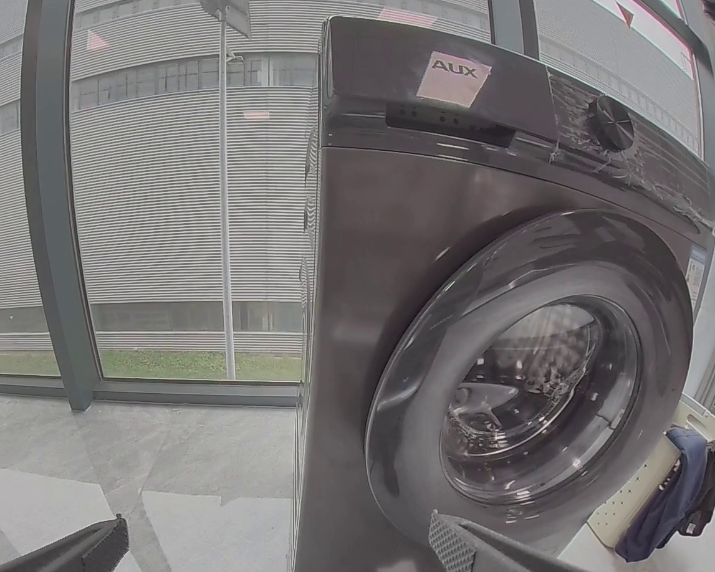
How far is the spot at pixel (245,228) from me, looking through this camera?
Depth: 989 millimeters.
Compute the depth of the spot at pixel (255,269) in camera coordinates.
I'd estimate 1022 millimeters.
Is the spot at pixel (259,243) nearer to the camera than the machine seen at (484,295), or the other way round?
The machine seen at (484,295) is closer to the camera.
